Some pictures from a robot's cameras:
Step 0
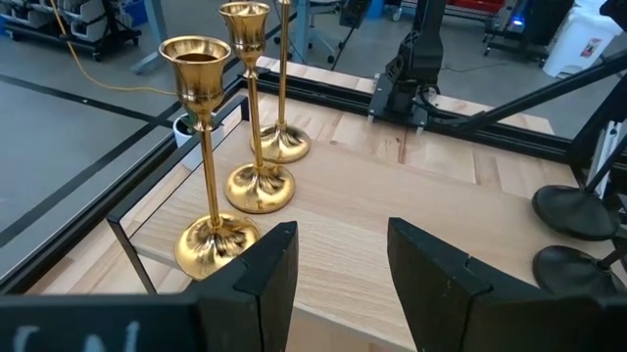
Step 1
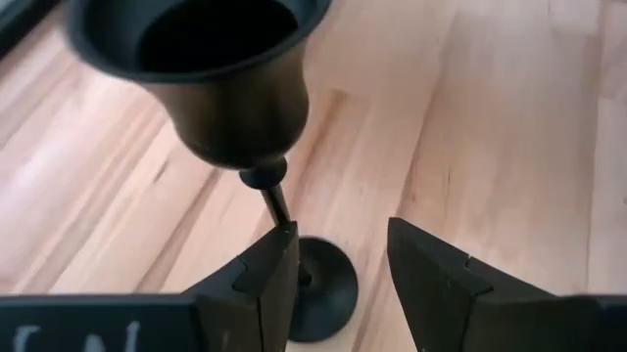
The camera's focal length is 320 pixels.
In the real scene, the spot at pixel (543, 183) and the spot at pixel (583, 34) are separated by 0.17 metres, point to point.
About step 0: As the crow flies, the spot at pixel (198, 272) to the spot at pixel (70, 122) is 2.27 metres.
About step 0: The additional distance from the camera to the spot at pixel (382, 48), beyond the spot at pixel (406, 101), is 2.55 metres.
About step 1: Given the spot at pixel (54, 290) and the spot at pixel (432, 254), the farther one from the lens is the spot at pixel (54, 290).
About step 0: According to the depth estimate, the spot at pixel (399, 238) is 0.09 metres from the camera.
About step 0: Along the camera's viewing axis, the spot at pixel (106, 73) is 2.39 metres out.
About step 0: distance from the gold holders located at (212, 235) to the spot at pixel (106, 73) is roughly 2.76 metres
